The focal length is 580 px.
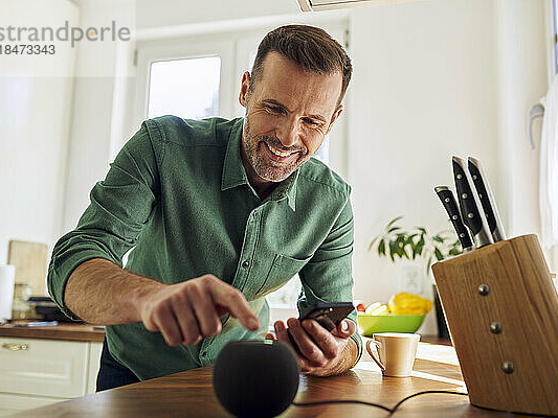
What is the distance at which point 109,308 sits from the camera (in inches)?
30.2

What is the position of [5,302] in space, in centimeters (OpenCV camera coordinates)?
(-130, 45, 278)

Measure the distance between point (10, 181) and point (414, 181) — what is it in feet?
6.57

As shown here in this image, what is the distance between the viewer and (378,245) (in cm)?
260

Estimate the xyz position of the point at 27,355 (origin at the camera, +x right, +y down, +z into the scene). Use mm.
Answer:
(-1067, 625, 2480)

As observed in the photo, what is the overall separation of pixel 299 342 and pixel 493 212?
0.37m

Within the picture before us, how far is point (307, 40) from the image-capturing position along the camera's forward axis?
1.12 m

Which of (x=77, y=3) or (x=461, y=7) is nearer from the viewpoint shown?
(x=461, y=7)

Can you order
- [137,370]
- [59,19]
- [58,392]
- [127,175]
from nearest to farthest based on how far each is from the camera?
[127,175], [137,370], [58,392], [59,19]

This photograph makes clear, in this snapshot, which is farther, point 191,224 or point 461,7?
point 461,7

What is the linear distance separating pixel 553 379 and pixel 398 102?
2.19 metres

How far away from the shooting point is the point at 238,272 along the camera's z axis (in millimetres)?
1178

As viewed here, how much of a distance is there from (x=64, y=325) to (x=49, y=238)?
2.13ft

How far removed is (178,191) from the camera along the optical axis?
118 cm

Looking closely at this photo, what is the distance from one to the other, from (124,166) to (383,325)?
4.28 ft

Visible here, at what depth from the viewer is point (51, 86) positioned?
3191 mm

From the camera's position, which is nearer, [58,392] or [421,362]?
[421,362]

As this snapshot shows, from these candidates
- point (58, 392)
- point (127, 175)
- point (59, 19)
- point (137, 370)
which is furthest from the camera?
point (59, 19)

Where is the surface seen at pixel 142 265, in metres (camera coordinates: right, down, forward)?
(-0.31, 0.13, 1.32)

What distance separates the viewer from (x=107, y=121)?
10.5 ft

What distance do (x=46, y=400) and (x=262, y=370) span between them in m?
2.16

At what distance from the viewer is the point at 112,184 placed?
105 centimetres

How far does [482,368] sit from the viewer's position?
2.41 ft
